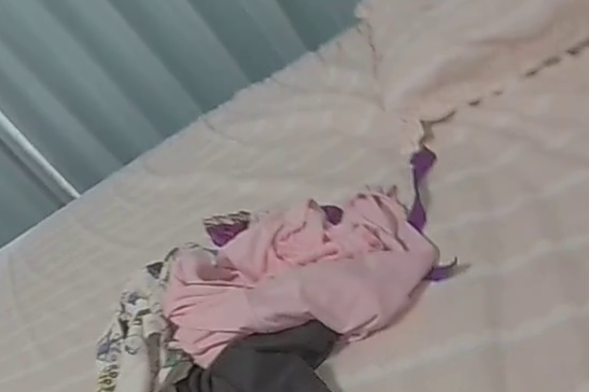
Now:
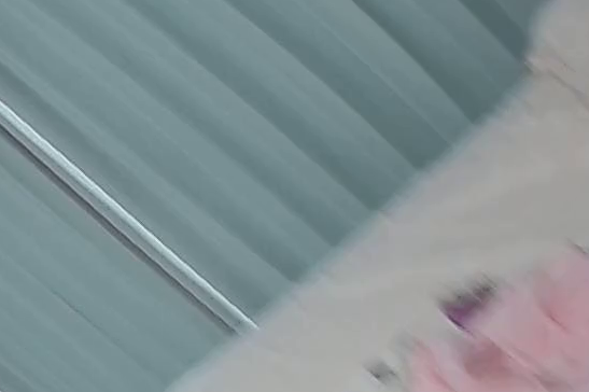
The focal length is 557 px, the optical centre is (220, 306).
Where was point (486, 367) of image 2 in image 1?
[216, 278]
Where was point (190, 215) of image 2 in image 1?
[29, 90]
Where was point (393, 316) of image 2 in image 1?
[185, 216]
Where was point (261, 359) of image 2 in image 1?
[78, 237]
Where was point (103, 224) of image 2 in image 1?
out of view
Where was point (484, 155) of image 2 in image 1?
[293, 90]
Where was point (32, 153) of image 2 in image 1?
out of view
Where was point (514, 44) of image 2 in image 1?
out of view
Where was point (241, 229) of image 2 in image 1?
[78, 109]
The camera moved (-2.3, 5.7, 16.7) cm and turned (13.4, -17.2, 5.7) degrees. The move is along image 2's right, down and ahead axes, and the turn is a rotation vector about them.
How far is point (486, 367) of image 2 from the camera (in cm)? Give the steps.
Same point in image 1: (216, 278)
Lens distortion: too large to triangulate
Estimated depth ≈ 39.9 cm
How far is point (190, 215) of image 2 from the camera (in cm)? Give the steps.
Same point in image 1: (29, 90)
Lens distortion: too large to triangulate
Estimated depth ≈ 194.3 cm
